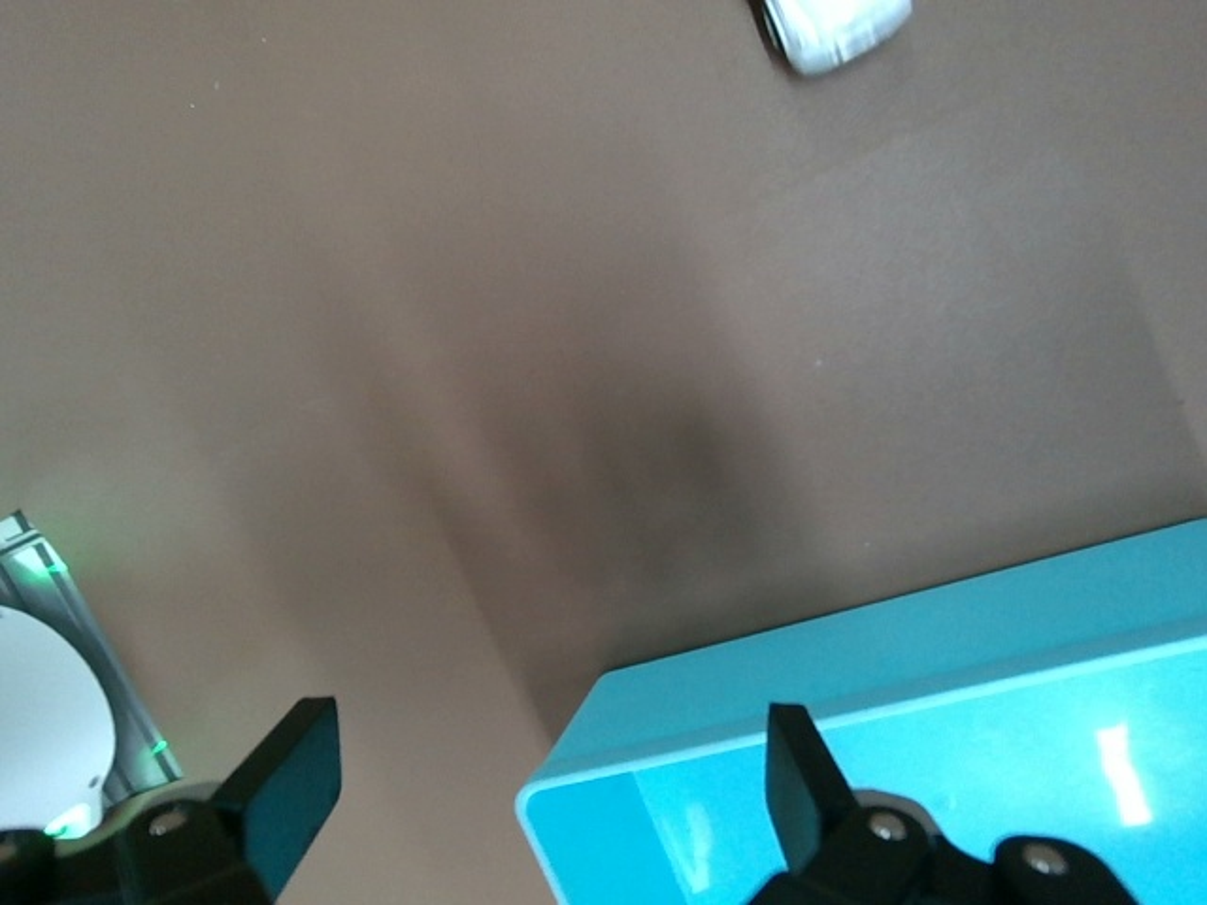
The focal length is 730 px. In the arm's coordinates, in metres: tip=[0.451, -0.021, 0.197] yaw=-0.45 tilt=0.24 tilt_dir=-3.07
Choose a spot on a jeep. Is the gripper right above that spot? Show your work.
Jeep: at (834, 29)
Going straight down, the gripper lands at: (665, 483)
Offset right in the image ~ 0.067 m
Offset up in the image ~ 0.195 m
Image right, in the arm's axes = (cos(yaw), sin(yaw)) = (cos(-0.45), sin(-0.45)) = (0.900, -0.435)
Image up, in the arm's axes = (-sin(yaw), cos(yaw)) = (0.435, 0.900)
Move = offset right * image right + offset up * image up = 0.067 * (0.900, -0.435) + 0.195 * (0.435, 0.900) = (0.145, 0.146) m
Target = tip + move = (0.451, -0.021) + (0.145, 0.146) = (0.596, 0.125) m
Length of the move = sqrt(0.145**2 + 0.146**2) = 0.206 m
Lined up (within 0.02 m)? 0.206 >= 0.02, so no
